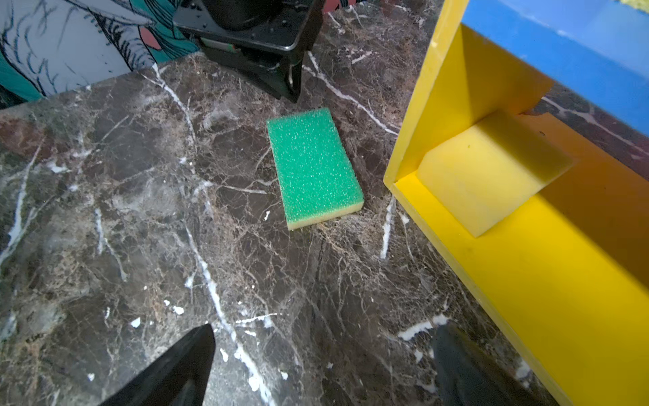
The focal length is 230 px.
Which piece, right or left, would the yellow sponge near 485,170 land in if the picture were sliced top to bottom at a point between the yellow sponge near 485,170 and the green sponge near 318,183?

right

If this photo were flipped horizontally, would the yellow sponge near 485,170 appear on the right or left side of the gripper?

left

